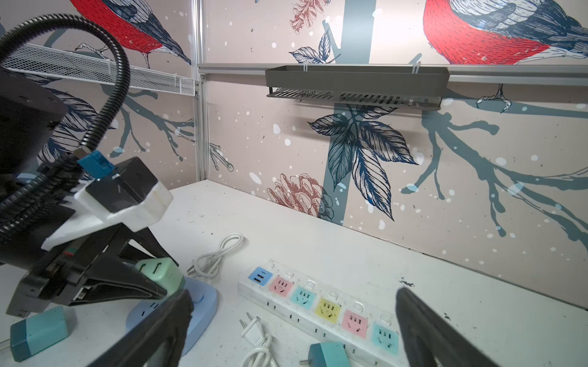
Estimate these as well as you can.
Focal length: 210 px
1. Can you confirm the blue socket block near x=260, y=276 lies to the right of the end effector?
no
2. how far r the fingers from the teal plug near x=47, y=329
roughly 14.7 in
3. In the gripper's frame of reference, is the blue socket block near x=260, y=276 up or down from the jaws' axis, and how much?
down by 8.9 in
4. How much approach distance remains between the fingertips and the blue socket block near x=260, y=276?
roughly 7.8 in
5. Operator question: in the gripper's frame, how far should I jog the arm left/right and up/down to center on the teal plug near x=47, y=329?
left by 12.1 in, then down by 7.4 in
